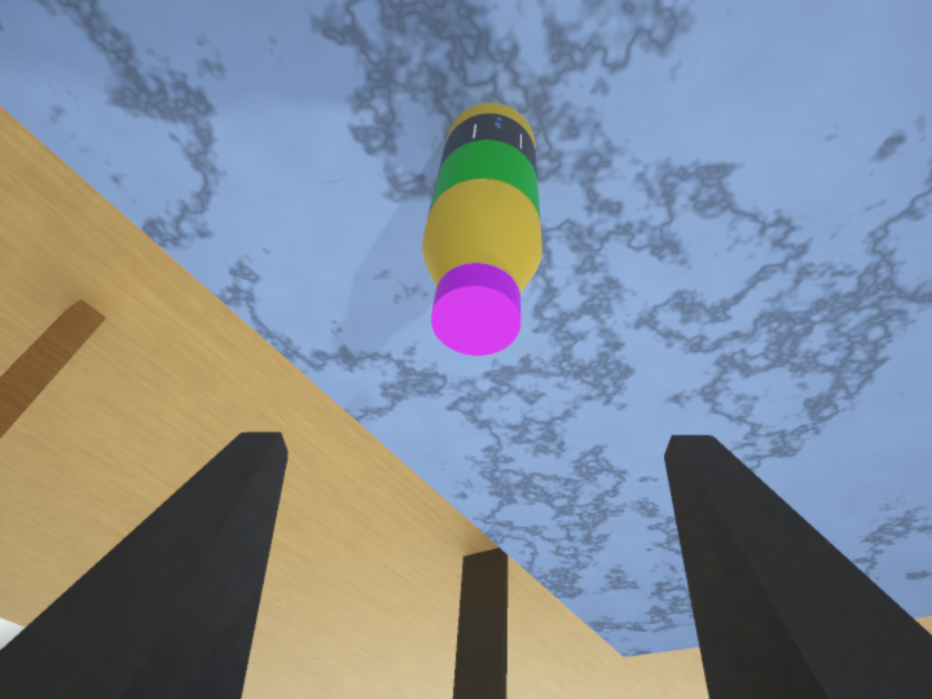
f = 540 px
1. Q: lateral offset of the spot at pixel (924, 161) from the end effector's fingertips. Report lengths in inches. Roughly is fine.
9 in right.
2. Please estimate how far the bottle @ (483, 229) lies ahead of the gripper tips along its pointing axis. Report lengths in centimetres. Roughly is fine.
10 cm.
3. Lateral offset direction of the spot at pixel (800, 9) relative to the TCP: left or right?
Right.
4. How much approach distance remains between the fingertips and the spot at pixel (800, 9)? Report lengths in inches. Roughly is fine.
8 in.
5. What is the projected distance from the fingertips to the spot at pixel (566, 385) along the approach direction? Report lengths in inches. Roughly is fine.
8 in.
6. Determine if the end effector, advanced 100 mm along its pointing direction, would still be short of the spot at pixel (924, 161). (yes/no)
Yes.
